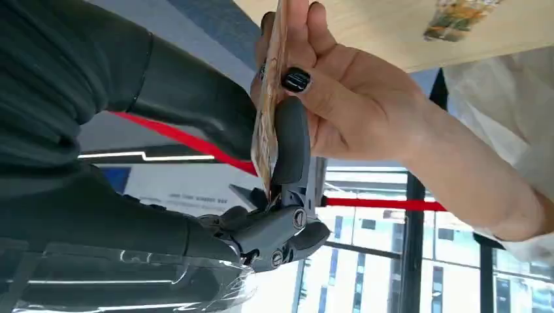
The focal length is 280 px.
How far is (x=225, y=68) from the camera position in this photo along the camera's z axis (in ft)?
6.44

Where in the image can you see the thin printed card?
(267, 123)
